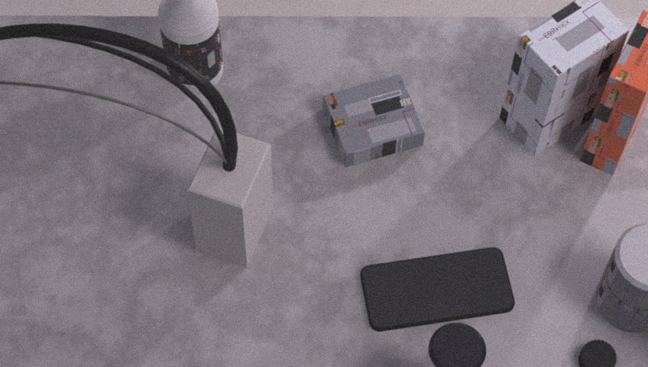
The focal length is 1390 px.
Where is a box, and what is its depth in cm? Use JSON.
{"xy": [373, 120], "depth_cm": 150.4}
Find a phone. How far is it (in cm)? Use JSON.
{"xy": [436, 289], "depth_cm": 143.3}
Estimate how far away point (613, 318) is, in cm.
140.7
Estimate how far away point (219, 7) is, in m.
2.42
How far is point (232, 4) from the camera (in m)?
2.43
